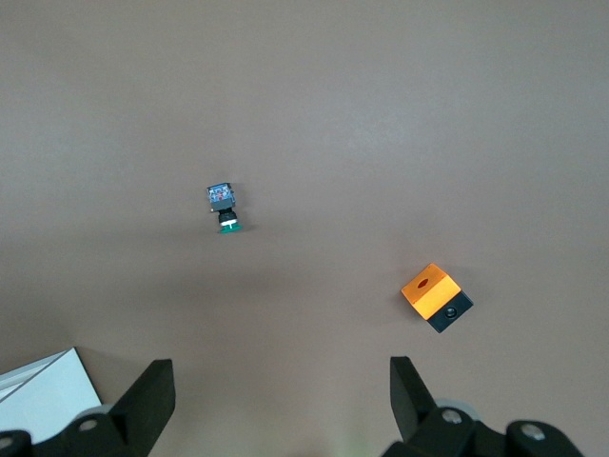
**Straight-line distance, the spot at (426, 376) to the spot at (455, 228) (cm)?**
It's about 27.6 centimeters.

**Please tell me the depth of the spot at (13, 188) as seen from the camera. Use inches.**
It's about 24.2 inches away.

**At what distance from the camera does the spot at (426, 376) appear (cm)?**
That's 66.5 centimeters.

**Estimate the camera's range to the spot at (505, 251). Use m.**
Somewhere near 0.622 meters.

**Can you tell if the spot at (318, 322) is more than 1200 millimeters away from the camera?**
nope

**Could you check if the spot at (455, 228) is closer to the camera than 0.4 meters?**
nope

